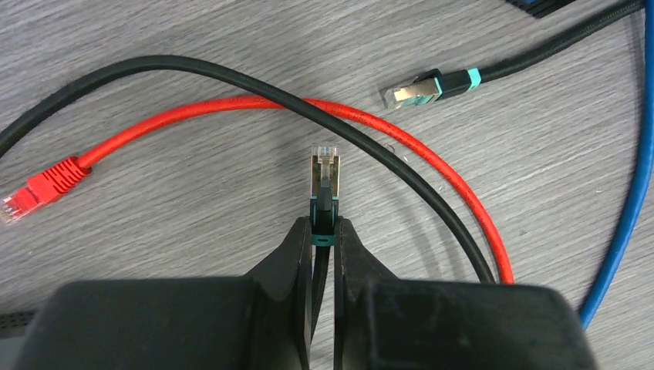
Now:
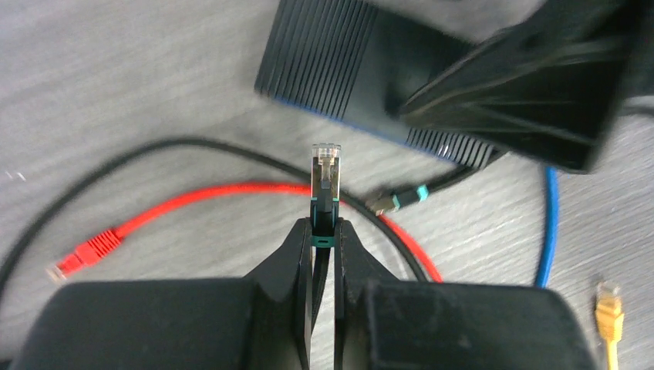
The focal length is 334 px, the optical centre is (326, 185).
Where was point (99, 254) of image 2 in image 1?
[59, 190]
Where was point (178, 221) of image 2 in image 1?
[156, 149]
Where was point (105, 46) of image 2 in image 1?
out of view
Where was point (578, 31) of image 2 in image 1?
out of view
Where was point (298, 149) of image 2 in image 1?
[308, 51]
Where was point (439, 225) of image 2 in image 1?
[492, 155]
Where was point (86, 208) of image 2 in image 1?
[41, 132]
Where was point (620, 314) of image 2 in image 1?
out of view
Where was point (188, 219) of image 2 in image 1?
[169, 146]
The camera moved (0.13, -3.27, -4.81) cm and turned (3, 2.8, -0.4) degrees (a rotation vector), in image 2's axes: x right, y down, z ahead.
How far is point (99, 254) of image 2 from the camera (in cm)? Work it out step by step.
Same point in image 1: (59, 190)
Lens distortion: small
Corrected for the turn = (59, 190) rotated by (-3, -2.8, 0.4) degrees = (30, 206)
Disparity in x = 30 - 99 = -69 px
Pixels from centre = 30 - 326 = -296 px
Depth = (focal length × move right - pixels from centre × move ahead) / disparity = (334 × 0.13 - (-296) × (-4.81)) / (-69) = (43.42 - 1423.76) / (-69) = -1380.34 / (-69) = 20.0 cm
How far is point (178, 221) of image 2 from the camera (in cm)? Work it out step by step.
Same point in image 1: (156, 149)
Lens distortion: small
Corrected for the turn = (156, 149) rotated by (-3, -2.8, 0.4) degrees = (136, 165)
Disparity in y = 165 - 221 = -56 px
Pixels from centre = 165 - 185 = -20 px
Depth = (focal length × move down - pixels from centre × move ahead) / disparity = (334 × (-3.27) - (-20) × (-4.81)) / (-56) = (-1092.18 - 96.2) / (-56) = -1188.38 / (-56) = 21.2 cm
